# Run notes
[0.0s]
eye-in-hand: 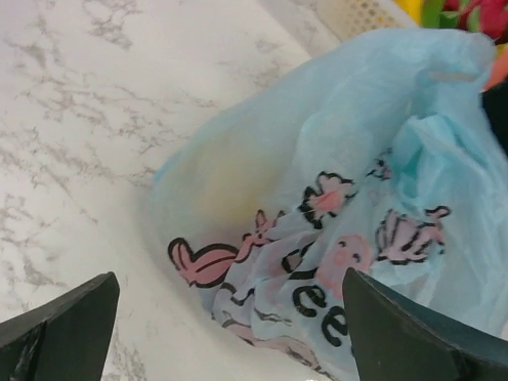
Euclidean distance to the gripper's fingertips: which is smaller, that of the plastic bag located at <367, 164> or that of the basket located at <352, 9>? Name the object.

plastic bag

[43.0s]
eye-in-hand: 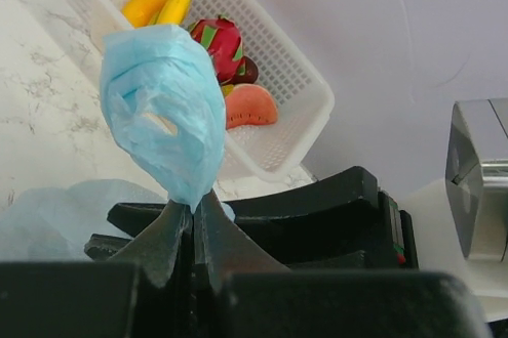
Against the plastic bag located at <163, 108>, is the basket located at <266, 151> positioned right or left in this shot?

right

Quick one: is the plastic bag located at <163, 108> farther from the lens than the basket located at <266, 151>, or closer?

closer

